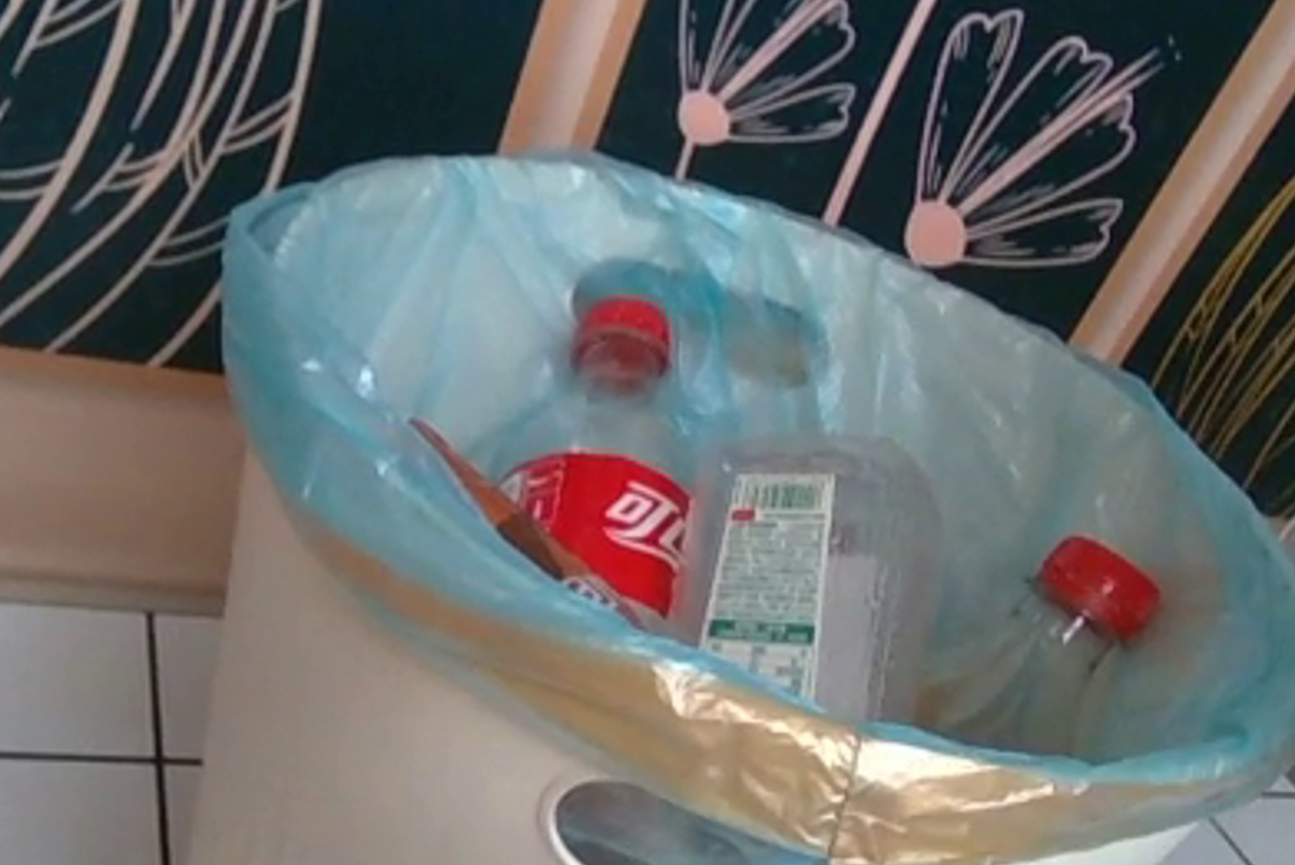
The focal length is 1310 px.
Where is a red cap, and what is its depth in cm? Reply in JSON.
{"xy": [1091, 578], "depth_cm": 34.9}
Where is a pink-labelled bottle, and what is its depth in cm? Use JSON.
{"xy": [597, 462], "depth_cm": 37.1}
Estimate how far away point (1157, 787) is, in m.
0.226
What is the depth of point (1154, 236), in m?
0.686
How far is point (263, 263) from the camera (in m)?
0.284
